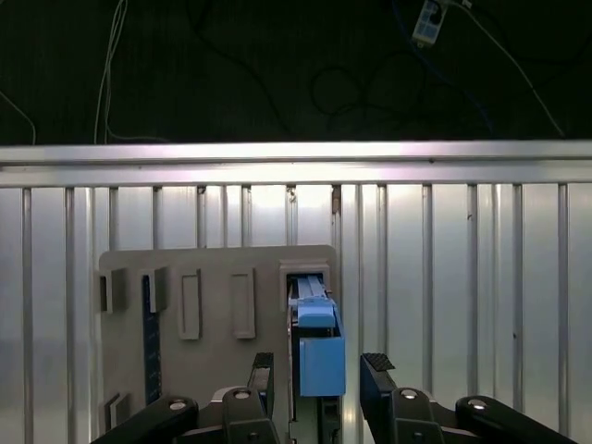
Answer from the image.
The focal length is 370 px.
Query: Can you measure the surface at (359, 123) to the dark floor at (278, 65)?
Result: Looks like 0.315 m.
Query: Measure the surface at (563, 156) to the disk at (316, 319), straight line.
Result: Just about 0.293 m.
Query: Which of the dark floor at (278, 65) and the surface at (41, 236) is at the front, depth-wise?
Result: That's the surface at (41, 236).
Query: what is distance of the surface at (377, 48) to the camera
Result: The camera is 1.150 m from the surface at (377, 48).
Query: If you stretched a string from the surface at (41, 236) straight to the surface at (25, 240), how long would it be?
Result: Just about 0.016 m.
Query: In three-dimensional space, how far apart are the surface at (313, 87) and the surface at (377, 48)?
Result: My estimate is 0.238 m.
Query: So how far away from us is the surface at (359, 123) in this picture?
Result: Somewhere near 1.156 m.
